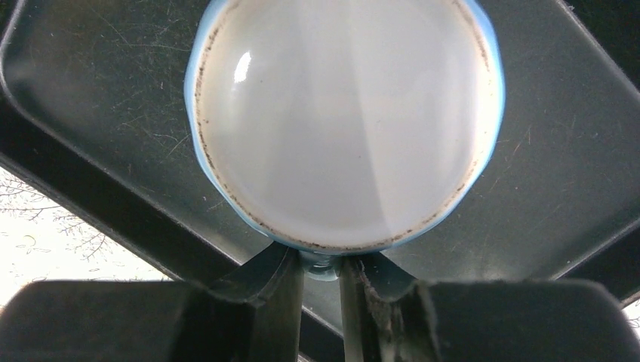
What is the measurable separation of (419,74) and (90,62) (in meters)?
0.169

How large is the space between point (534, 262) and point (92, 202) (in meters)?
0.252

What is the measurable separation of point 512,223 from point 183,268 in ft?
0.614

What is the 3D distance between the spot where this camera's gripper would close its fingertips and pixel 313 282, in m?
0.072

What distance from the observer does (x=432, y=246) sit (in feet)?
0.631

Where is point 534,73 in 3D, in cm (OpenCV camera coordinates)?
(10.0, -5.3, 15.3)

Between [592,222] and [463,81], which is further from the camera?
[592,222]

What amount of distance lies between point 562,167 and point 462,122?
133mm

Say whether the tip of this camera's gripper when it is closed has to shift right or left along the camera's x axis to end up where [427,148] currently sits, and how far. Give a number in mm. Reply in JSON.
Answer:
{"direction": "right", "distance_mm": 26}

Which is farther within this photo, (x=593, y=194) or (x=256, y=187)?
(x=593, y=194)

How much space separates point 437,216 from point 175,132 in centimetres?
14.5

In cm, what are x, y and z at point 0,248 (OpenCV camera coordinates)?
(-20.9, 4.1, 20.9)

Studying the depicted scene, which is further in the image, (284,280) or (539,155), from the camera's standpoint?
(539,155)

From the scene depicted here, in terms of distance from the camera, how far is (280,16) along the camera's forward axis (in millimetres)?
70

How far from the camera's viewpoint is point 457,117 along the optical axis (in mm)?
75

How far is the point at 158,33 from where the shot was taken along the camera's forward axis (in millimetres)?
155

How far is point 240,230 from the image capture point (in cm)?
19.4

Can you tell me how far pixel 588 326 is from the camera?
0.030 m

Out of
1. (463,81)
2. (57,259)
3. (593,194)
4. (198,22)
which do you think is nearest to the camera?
(463,81)

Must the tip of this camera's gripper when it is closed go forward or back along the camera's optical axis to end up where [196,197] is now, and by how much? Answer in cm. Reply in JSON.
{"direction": "forward", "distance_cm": 3.8}

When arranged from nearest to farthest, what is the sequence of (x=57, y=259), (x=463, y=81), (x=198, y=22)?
(x=463, y=81), (x=198, y=22), (x=57, y=259)

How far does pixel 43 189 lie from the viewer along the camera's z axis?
6.38 inches

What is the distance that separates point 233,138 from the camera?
80 mm

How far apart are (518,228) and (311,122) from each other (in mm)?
162

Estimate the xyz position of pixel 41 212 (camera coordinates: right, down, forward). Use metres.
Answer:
(-0.172, 0.017, 0.197)

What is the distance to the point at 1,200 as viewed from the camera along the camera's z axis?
0.642ft

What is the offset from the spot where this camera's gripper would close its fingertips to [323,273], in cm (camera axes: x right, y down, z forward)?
(0.1, 1.6, -2.2)
